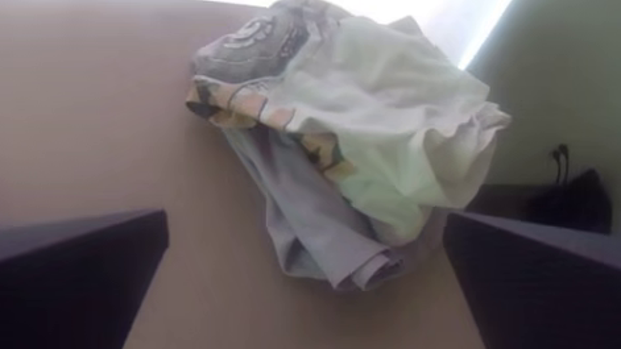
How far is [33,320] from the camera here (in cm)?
5.8

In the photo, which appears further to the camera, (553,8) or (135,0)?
(553,8)

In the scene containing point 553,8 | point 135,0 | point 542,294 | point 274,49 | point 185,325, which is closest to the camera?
point 542,294

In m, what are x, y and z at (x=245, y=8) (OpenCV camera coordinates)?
(-0.083, -0.211, 0.548)

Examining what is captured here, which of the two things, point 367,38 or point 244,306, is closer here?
point 244,306

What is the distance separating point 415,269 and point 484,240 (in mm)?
338

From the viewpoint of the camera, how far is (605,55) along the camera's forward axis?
956 millimetres

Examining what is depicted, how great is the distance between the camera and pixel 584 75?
40.15 inches

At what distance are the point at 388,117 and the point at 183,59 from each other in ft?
0.82

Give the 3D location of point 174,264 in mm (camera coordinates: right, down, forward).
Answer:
(-113, 78, 366)

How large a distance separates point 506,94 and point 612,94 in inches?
15.14

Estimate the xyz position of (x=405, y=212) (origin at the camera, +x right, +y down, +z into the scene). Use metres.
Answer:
(0.078, 0.032, 0.368)

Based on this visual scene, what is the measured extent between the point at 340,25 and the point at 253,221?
20.8 centimetres

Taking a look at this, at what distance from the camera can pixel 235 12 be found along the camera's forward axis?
54.0 centimetres

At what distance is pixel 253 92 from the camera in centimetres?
38.5

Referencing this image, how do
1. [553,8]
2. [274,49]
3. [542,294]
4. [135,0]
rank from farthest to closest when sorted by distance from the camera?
[553,8], [135,0], [274,49], [542,294]

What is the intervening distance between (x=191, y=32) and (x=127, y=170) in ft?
0.65

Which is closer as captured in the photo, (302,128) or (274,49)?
(302,128)

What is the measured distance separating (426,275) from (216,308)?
19.4 centimetres

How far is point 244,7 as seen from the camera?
547 millimetres

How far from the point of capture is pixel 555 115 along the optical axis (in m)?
1.16

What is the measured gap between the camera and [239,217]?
403 millimetres

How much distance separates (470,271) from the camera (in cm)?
9.7
